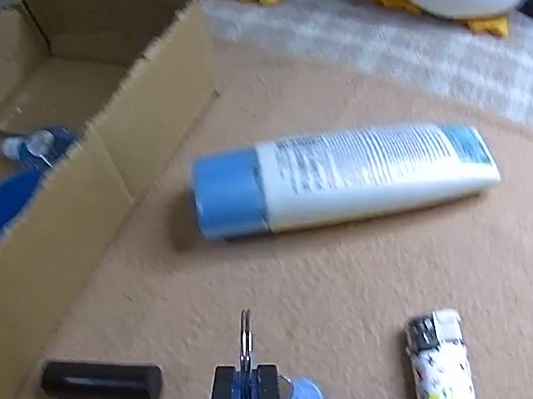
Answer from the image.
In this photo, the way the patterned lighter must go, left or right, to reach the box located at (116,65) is left.
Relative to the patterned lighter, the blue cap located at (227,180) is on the left in the image.
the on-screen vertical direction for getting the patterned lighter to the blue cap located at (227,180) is up
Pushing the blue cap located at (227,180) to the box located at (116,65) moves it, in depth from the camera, farther
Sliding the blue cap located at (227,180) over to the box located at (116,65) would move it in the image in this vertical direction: up.
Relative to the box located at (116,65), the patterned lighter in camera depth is closer.
